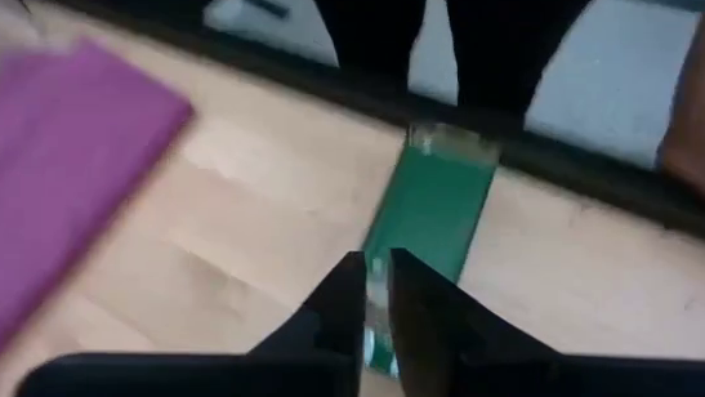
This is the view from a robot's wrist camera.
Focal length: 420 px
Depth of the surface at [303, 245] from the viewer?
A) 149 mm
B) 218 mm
B
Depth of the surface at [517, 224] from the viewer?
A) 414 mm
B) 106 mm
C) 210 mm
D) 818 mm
C
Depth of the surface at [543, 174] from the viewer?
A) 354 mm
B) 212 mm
B
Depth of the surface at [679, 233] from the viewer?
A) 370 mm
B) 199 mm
B
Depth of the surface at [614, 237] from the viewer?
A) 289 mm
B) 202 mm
B
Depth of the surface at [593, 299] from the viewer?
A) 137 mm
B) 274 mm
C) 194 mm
C
